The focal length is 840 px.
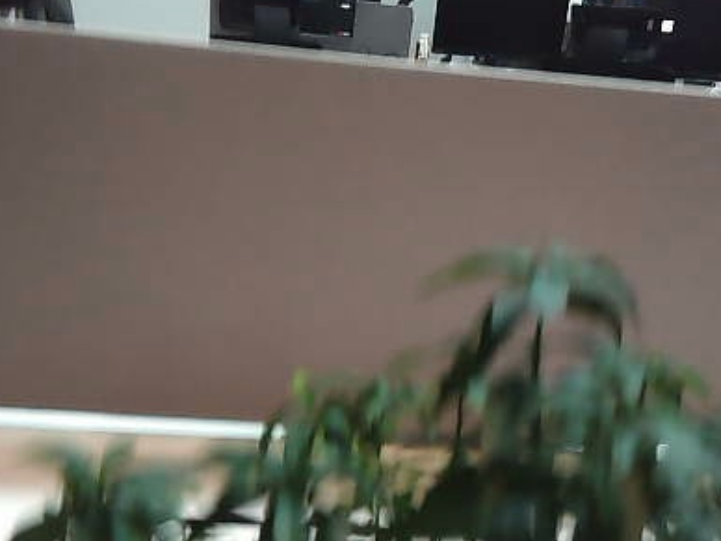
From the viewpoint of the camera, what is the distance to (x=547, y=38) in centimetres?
354.2

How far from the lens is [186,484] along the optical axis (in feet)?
0.749

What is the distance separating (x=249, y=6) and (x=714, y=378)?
108.92 inches

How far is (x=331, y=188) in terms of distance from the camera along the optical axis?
700 millimetres

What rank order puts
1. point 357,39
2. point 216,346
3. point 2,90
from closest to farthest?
1. point 2,90
2. point 216,346
3. point 357,39

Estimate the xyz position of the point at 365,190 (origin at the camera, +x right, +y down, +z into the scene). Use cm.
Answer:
(0.4, -6.6, 70.2)

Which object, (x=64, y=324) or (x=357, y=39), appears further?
(x=357, y=39)

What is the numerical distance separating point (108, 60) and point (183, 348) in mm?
245

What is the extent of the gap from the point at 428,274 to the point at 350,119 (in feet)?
0.483

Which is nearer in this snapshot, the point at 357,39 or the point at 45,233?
the point at 45,233

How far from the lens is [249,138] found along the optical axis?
68.4 cm

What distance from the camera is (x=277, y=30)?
3257mm

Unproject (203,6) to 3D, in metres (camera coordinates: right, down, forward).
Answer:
(-0.465, -0.779, 2.579)

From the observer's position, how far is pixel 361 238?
2.346ft

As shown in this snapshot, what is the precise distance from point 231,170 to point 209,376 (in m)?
0.189

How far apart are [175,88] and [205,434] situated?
316 mm

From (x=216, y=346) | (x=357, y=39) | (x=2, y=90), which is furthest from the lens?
(x=357, y=39)

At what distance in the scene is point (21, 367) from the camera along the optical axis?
74.1 cm

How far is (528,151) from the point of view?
698mm

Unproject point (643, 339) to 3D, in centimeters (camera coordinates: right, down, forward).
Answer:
(25.6, 6.2, 76.2)

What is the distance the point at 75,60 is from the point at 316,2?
10.882 ft

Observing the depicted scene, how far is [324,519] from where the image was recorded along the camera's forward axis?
0.220m

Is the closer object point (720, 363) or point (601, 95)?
point (601, 95)
